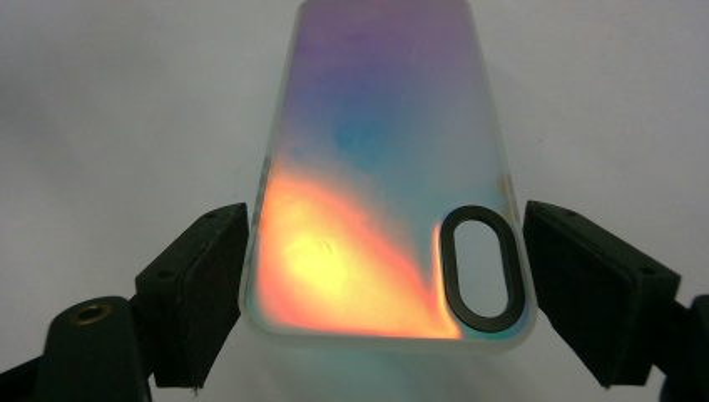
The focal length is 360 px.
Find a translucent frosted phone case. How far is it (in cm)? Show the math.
Location: (385, 171)
Endpoints: (264, 168), (508, 177)
Span in pixels = √((508 - 264)² + (177 - 168)²) = 244 px
True span ≈ 6.4 cm
Distance from the camera = focal length × true span / span in pixels = 360 × 6.4 / 244 = 9.4 cm
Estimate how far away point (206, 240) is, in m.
0.070
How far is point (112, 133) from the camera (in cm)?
19.3
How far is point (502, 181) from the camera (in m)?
0.093
